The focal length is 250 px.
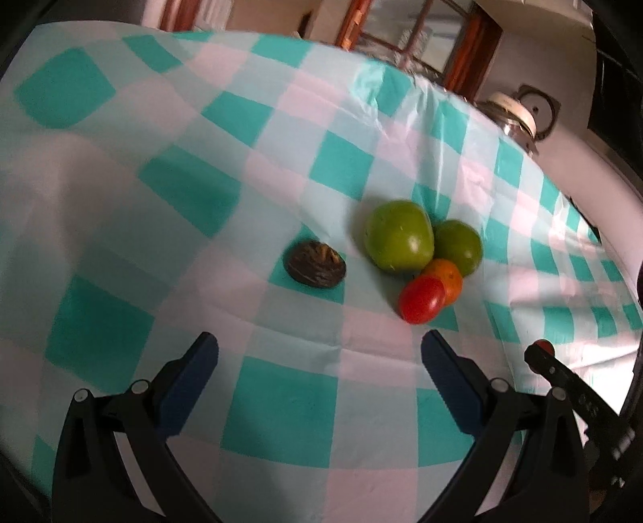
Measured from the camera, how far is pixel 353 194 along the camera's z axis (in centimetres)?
23.2

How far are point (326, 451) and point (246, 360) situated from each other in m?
0.068

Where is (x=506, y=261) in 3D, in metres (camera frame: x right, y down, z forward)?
(0.248, -0.006, 0.266)

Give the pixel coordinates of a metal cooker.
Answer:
(518, 117)

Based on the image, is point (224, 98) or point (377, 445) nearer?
point (377, 445)

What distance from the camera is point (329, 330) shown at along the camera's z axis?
0.160 metres

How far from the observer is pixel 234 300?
5.93 inches

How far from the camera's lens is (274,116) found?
0.665ft

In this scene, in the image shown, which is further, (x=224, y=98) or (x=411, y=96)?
(x=411, y=96)

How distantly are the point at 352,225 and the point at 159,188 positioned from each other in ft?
0.558

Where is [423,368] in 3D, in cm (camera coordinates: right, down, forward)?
(7.4, 7.4, 15.8)

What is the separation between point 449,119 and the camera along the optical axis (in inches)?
8.67

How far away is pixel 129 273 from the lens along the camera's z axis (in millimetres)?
98

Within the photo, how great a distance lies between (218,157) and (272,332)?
0.410 feet

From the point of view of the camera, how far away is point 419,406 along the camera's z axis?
0.136m

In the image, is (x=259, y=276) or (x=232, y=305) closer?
(x=232, y=305)

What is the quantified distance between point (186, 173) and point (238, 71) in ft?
0.536

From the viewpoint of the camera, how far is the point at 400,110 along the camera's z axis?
0.221m
